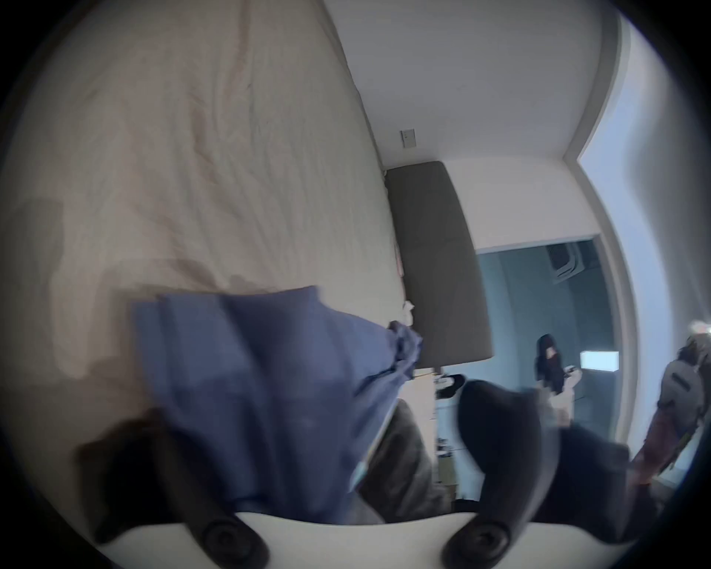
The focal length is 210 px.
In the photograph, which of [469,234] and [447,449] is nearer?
[469,234]

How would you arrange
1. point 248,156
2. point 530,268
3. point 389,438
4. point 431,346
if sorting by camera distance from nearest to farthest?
point 248,156 < point 389,438 < point 431,346 < point 530,268

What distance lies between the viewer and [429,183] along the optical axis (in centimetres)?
137.7

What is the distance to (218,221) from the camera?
7.9 cm

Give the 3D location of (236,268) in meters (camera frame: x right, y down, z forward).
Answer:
(-0.057, -0.008, 0.089)

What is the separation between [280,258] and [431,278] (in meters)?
1.201

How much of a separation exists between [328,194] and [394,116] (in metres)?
1.339

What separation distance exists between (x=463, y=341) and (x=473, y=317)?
0.149 metres

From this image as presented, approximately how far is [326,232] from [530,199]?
1.774 meters

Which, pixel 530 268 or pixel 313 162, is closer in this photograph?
pixel 313 162

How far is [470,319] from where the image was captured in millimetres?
1091

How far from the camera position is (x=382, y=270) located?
56.2cm

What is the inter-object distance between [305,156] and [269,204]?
9.2 centimetres

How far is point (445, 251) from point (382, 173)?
696 mm

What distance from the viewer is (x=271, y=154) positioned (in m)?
0.120

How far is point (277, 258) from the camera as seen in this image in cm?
12.4

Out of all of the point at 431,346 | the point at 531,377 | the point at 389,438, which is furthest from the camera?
the point at 531,377

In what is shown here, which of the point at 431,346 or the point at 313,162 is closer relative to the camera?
the point at 313,162

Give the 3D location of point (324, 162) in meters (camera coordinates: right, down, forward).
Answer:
(-0.038, -0.150, 0.227)

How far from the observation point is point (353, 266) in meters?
0.285

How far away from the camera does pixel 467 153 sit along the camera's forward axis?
4.373ft

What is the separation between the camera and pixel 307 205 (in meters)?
0.173

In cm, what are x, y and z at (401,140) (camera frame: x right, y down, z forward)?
(32.7, -105.2, 126.9)
